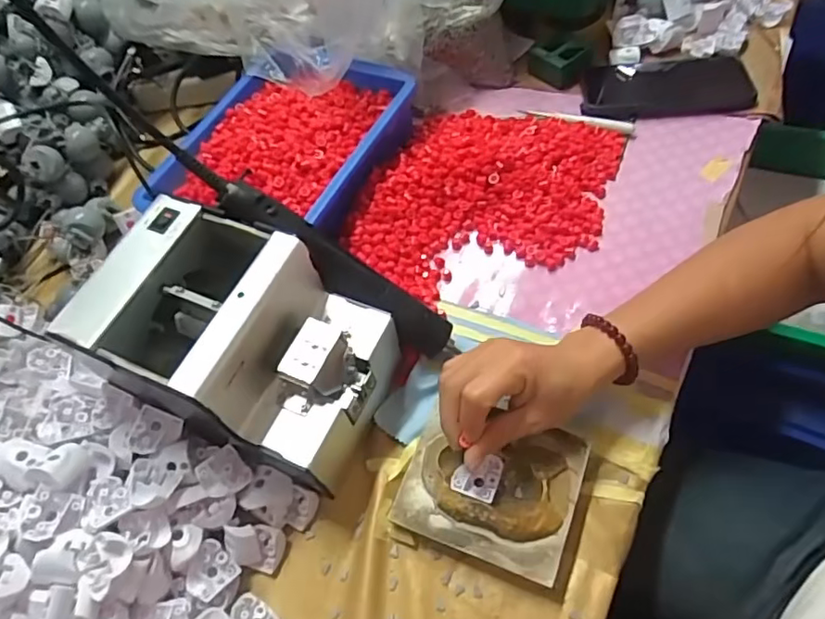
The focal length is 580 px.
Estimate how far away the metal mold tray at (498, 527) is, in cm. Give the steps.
Edge pixels: (413, 453), (572, 516)
Real span ≈ 11.9 cm
Span in the image = √((572 - 413)² + (516 - 453)²) = 171 px
Distance from the camera = focal length · real span / span in the image = 580 · 11.9 / 171 = 40.4 cm
